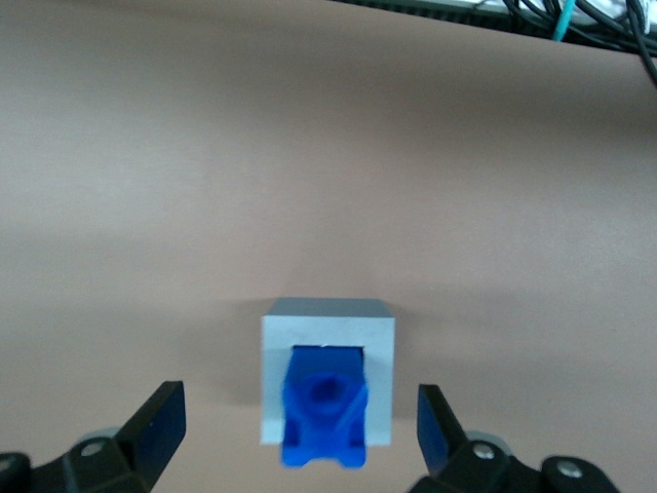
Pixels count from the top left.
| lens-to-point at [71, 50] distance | 34.4 centimetres |
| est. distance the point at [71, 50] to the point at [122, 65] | 4.6 centimetres |
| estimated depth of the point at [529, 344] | 36.1 centimetres |
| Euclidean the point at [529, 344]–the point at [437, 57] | 27.4 centimetres |
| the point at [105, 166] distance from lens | 34.8 centimetres |
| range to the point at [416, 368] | 35.9 centimetres |
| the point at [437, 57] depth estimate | 35.2 centimetres |
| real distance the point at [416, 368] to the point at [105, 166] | 33.2 centimetres |
